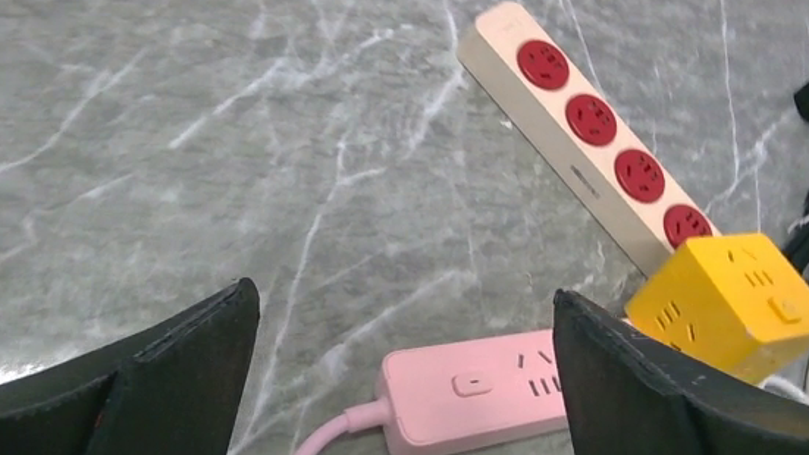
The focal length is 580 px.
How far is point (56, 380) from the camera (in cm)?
8.3
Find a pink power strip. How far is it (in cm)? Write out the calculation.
Location: (460, 397)
Edge pixels: (461, 343), (479, 448)
Size in pixels = sqrt((479 - 461)^2 + (448 - 343)^2) = 107 px
Real size: about 4.7 cm
Depth = focal length * real size / size in pixels = 580 * 4.7 / 107 = 25.5 cm
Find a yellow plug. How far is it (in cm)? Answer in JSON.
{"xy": [727, 301], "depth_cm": 25.6}
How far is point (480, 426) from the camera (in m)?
0.246
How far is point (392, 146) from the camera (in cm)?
32.7
